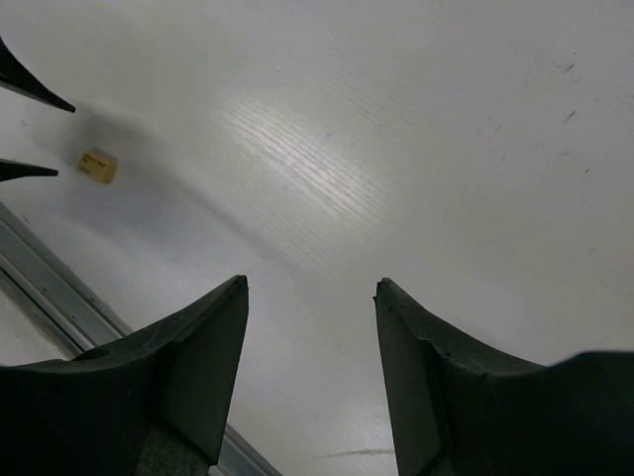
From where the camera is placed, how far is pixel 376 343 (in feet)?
1.03

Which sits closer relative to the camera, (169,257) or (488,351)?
(488,351)

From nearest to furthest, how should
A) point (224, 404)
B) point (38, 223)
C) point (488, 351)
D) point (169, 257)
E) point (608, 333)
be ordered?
point (488, 351)
point (224, 404)
point (608, 333)
point (169, 257)
point (38, 223)

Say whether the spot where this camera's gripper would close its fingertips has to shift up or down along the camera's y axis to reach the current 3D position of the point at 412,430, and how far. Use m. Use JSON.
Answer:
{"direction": "down", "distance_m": 0.025}

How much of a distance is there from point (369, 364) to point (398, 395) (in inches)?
8.67

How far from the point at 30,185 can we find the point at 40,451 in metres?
0.46

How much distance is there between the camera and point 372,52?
32.5cm

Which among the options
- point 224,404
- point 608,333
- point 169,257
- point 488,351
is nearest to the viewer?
point 488,351

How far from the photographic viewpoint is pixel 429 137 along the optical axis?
31.1cm

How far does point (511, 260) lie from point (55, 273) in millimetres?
428

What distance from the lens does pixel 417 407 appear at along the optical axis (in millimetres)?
82

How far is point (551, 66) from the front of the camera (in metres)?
0.29

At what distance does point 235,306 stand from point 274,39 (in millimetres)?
294

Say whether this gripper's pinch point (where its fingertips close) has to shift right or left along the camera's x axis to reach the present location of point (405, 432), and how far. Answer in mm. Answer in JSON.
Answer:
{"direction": "right", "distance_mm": 25}

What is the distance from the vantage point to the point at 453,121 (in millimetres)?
308

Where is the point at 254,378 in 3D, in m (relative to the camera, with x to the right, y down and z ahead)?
(-0.062, 0.124, 0.337)

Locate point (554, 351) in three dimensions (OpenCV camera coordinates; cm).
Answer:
(16.8, 8.6, 28.3)

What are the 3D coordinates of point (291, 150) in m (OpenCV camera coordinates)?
(-0.030, -0.074, 0.338)

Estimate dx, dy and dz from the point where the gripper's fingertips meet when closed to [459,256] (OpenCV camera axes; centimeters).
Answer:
(11.0, -0.3, 15.3)

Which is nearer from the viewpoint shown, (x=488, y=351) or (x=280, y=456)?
(x=488, y=351)

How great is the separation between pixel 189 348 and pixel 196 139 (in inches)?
12.14

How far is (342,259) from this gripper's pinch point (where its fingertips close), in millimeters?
175

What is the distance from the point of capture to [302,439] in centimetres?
32.4

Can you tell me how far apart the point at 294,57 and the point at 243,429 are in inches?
12.99

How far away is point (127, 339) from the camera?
0.09 meters

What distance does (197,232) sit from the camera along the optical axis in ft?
1.17
